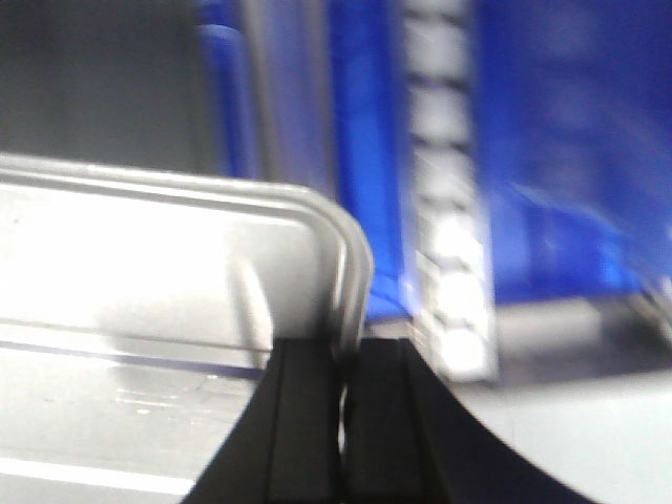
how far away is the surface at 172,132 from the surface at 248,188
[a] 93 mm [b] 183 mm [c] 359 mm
b
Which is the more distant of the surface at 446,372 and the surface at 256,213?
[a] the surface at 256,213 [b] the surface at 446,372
b
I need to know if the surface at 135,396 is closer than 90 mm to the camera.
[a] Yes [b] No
b
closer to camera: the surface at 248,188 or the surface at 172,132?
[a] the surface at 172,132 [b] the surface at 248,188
b
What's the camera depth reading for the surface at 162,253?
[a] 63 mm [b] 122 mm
b
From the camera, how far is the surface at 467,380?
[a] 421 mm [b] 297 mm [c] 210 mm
b
